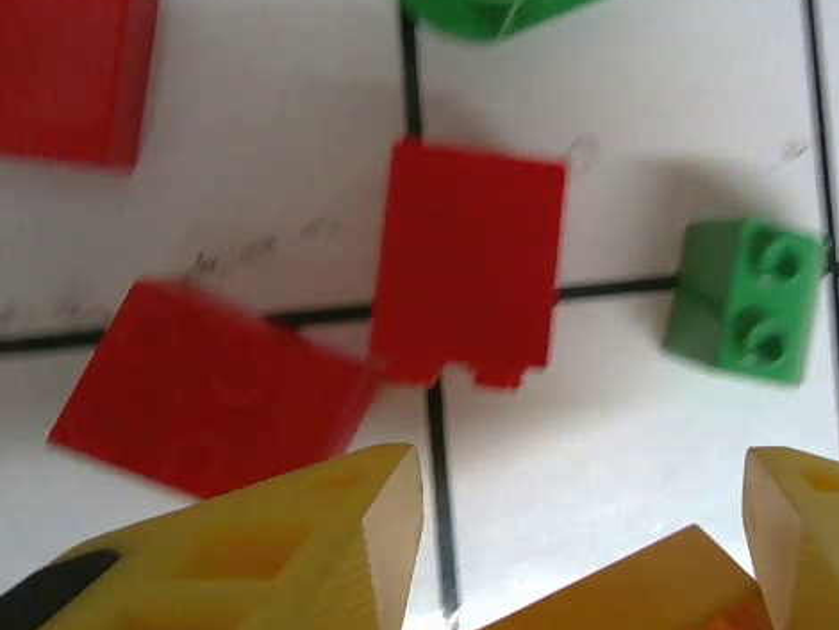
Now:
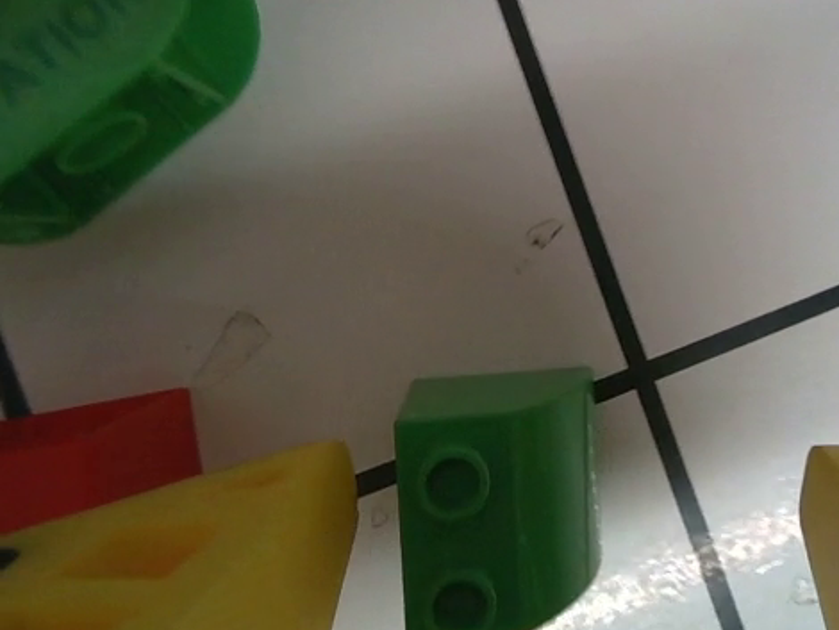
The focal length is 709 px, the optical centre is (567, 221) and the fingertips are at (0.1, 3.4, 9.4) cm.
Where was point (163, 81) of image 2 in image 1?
out of view
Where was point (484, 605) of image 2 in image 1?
[780, 351]
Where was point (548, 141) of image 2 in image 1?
[809, 86]
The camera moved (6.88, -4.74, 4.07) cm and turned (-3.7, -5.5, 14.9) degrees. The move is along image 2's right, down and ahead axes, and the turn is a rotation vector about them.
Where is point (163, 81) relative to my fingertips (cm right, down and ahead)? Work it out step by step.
Match in image 1: out of view, so can't triangulate
Depth ≈ 9.8 cm
Right of the camera = (x − centre x) × depth / focal length = (163 − 567) × 9.8 / 709 = -5.6 cm
Down from the camera = (y − centre y) × depth / focal length = (81 − 221) × 9.8 / 709 = -1.9 cm
Offset = (right, down, depth) − fingertips = (-5.6, -1.9, 9.8) − (0.1, 3.4, 9.4) = (-5.7, -5.3, 0.4) cm
If I closed now, would that point be between the fingertips? no
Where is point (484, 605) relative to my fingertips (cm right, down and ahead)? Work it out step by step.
Match in image 1: (780, 351)
Lens distortion: small
Corrected for the turn = (780, 351) rotated by (3.7, 5.5, -14.9) degrees = (876, 239)
Disparity in x = 876 − 484 = 392 px
Pixels from centre = 876 − 567 = 309 px
Depth = (focal length × move right − pixels from centre × move ahead) / disparity = (709 × 6.88 − 309 × 4.07) / 392 = (4877.92 − 1257.63) / 392 = 3620.29 / 392 = 9.2 cm
Right of the camera = (x − centre x) × depth / focal length = (484 − 567) × 9.2 / 709 = -1.1 cm
Down from the camera = (y − centre y) × depth / focal length = (605 − 221) × 9.2 / 709 = 5.0 cm
Offset = (right, down, depth) − fingertips = (-1.1, 5.0, 9.2) − (0.1, 3.4, 9.4) = (-1.2, 1.6, -0.2) cm
If I closed now, would that point be between the fingertips? maybe
